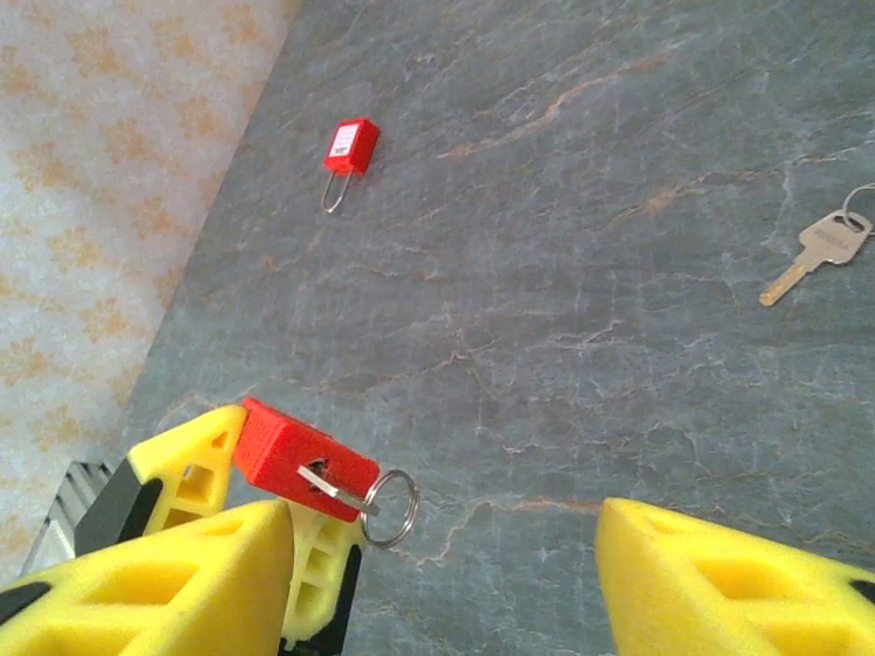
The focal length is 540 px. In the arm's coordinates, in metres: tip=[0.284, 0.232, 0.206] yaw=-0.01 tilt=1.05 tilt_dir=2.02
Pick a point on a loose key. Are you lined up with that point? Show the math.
Loose key: pixel (818, 253)
Going straight down, the gripper lands at: (710, 549)
Error right in the picture ≈ 0.071 m
Error up in the picture ≈ 0.120 m
Picture right, in the arm's axes = (cos(yaw), sin(yaw)) = (cos(-0.01), sin(-0.01)) = (1.000, -0.010)
Picture up, in the arm's axes = (-sin(yaw), cos(yaw)) = (0.010, 1.000)
Move = error right * picture right + error up * picture up = 0.071 * (1.000, -0.010) + 0.120 * (0.010, 1.000) = (0.072, 0.119) m
Goal = tip + move = (0.284, 0.232) + (0.072, 0.119) = (0.356, 0.351) m
Distance to move = sqrt(0.072^2 + 0.119^2) = 0.139 m
Lined up (within 0.02 m)? 0.139 >= 0.02, so no
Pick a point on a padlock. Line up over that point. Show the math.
Padlock: pixel (304, 459)
Going straight down, the gripper lands at: (710, 549)
Error right in the picture ≈ -0.071 m
Error up in the picture ≈ 0.022 m
Picture right, in the arm's axes = (cos(yaw), sin(yaw)) = (cos(-0.01), sin(-0.01)) = (1.000, -0.010)
Picture up, in the arm's axes = (-sin(yaw), cos(yaw)) = (0.010, 1.000)
Move = error right * picture right + error up * picture up = -0.071 * (1.000, -0.010) + 0.022 * (0.010, 1.000) = (-0.071, 0.023) m
Goal = tip + move = (0.284, 0.232) + (-0.071, 0.023) = (0.213, 0.255) m
Distance to move = sqrt((-0.071)^2 + 0.023^2) = 0.075 m
Lined up before the move (within 0.02 m)? 0.075 >= 0.02, so no
